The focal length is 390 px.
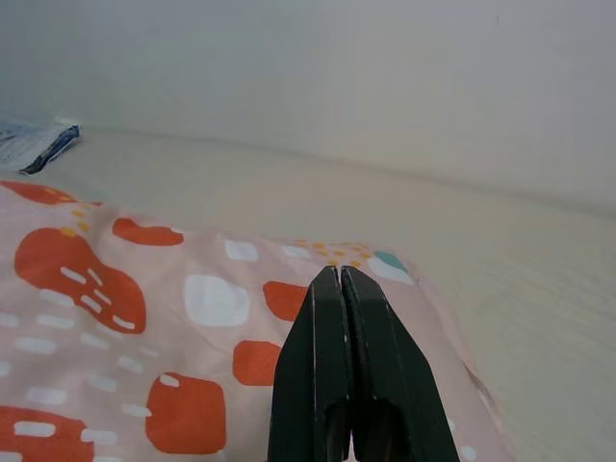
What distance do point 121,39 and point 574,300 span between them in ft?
3.12

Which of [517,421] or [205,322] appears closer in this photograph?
[205,322]

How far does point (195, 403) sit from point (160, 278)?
0.315 feet

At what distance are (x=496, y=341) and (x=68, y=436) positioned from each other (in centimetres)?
44.7

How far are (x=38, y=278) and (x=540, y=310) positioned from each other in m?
0.56

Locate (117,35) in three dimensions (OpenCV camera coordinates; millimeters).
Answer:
(-399, -401, 819)

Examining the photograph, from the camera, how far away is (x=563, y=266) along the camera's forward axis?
0.60 m

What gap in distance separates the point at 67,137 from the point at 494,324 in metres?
0.91

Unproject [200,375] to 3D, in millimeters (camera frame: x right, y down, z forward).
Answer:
(-63, 87, 228)

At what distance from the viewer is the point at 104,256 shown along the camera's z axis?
10.25 inches

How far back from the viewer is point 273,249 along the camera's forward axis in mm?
347

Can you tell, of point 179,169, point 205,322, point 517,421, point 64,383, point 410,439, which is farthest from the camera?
point 179,169

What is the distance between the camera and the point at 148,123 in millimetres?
876

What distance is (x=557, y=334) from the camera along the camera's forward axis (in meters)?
0.49

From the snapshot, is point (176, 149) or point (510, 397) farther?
point (176, 149)

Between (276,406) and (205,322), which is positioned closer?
(276,406)

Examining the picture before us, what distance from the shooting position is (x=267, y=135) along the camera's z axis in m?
0.84

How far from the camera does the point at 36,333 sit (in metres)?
0.19

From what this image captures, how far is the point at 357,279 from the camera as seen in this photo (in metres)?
0.09

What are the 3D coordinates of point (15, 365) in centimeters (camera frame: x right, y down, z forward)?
(-13.1, 6.2, 17.5)

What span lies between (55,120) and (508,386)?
3.377 ft

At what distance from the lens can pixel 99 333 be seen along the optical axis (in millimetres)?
210

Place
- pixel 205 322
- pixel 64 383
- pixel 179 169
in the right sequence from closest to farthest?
pixel 64 383 < pixel 205 322 < pixel 179 169
